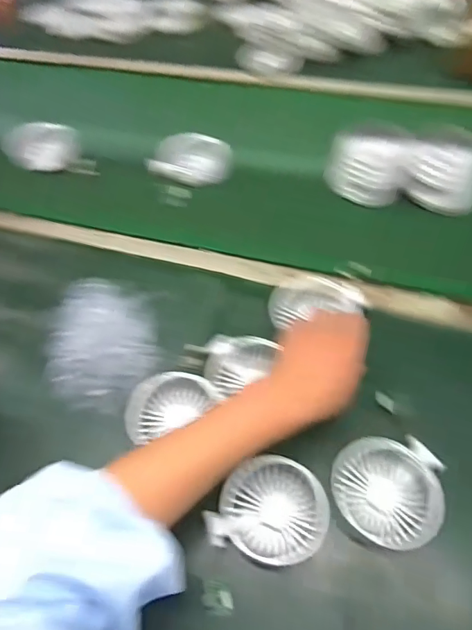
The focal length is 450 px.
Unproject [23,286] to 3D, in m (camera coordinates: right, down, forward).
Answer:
(-0.305, -0.041, 0.650)

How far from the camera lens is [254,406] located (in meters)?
0.380

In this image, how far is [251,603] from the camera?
1.359 feet

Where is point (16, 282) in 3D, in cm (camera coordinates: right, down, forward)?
(-31.4, -4.7, 64.9)

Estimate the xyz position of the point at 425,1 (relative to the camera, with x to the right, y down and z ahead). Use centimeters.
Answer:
(38.2, -63.0, 90.7)

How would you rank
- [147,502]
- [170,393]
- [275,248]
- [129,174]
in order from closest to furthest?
[147,502] → [170,393] → [275,248] → [129,174]

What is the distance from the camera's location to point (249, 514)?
0.440m

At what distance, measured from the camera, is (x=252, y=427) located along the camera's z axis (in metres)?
0.378

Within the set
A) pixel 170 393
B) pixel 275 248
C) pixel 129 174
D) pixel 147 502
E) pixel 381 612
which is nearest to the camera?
pixel 147 502

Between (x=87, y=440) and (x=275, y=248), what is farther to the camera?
(x=275, y=248)

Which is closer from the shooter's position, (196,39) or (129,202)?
(196,39)

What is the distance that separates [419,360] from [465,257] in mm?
238

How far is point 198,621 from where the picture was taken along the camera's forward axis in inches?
16.24

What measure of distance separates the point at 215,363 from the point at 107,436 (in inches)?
6.42

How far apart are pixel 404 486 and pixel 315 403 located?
0.140 metres

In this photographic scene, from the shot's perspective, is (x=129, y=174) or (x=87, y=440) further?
(x=129, y=174)

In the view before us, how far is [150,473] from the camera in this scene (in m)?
0.351

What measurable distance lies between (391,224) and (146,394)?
0.503 meters

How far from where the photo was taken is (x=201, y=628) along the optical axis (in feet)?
1.345

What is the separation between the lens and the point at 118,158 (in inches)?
43.60

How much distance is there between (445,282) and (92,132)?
2.951 ft

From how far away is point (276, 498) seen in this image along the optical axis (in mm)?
444

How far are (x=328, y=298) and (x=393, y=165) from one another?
229mm
